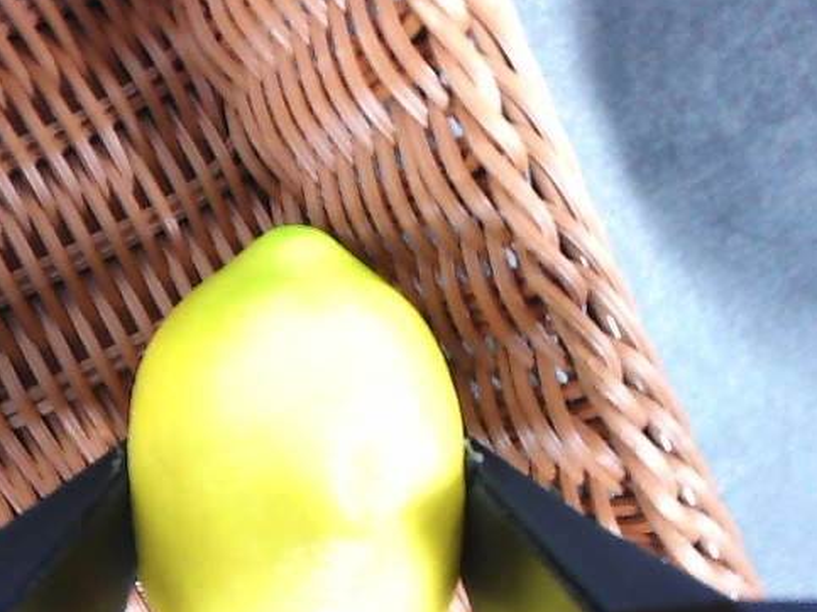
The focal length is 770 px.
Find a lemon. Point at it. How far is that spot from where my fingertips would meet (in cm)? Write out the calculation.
Where the fingertips would meet: pixel (296, 460), depth ≈ 13.3 cm
Lemon: pixel (296, 447), depth ≈ 10.2 cm
Forward = object depth - fingertip depth = 10.2 - 13.3 = -3.1 cm
Right of the fingertips ≈ 0.0 cm
Down from the fingertips ≈ -0.8 cm
Total distance = √(forward² + right² + down²) = √((-3.1)² + 0.0² + (-0.8)²) = 3.2 cm
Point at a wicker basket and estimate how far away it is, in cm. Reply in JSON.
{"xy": [49, 105], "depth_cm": 14.7}
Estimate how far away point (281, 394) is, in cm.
10.4
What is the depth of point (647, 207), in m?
0.188
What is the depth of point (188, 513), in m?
0.105
